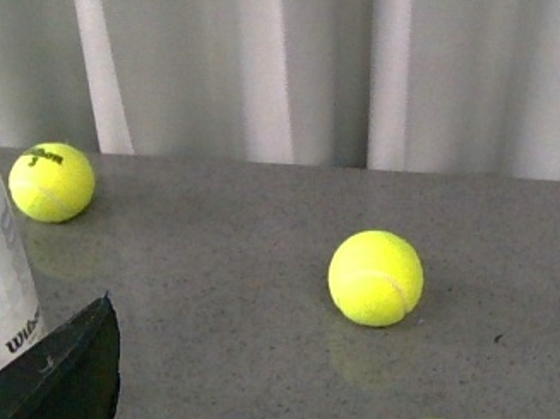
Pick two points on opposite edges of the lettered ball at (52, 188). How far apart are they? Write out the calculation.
Real size ≈ 6.8 cm
Edges: (52, 142), (52, 221)
Size in pixels = 221 - 142 = 79 px
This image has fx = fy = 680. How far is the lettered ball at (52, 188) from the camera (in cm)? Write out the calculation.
Distance from the camera = focal length * real size / size in pixels = 680 * 6.8 / 79 = 58.5 cm
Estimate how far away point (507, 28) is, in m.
0.633
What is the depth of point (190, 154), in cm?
74.1
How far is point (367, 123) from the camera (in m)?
0.706
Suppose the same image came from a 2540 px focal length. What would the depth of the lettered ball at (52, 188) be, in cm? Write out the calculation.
Distance from the camera = focal length * real size / size in pixels = 2540 * 6.8 / 79 = 218.6 cm
